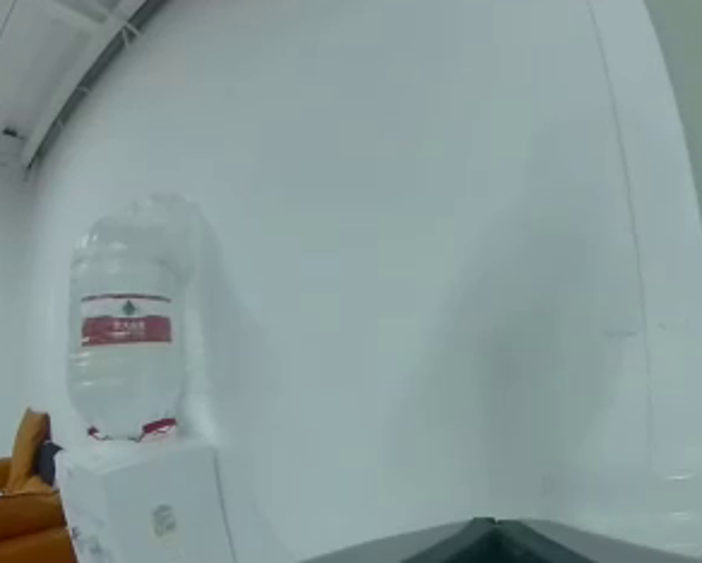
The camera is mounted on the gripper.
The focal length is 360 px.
the depth at the spot at pixel column 530, row 446? Use cm. Digits only.
41.7
the depth at the spot at pixel column 311, row 441? Use cm. Digits only.
65.4
the depth at the spot at pixel column 657, row 458? Use cm. Digits only.
30.7
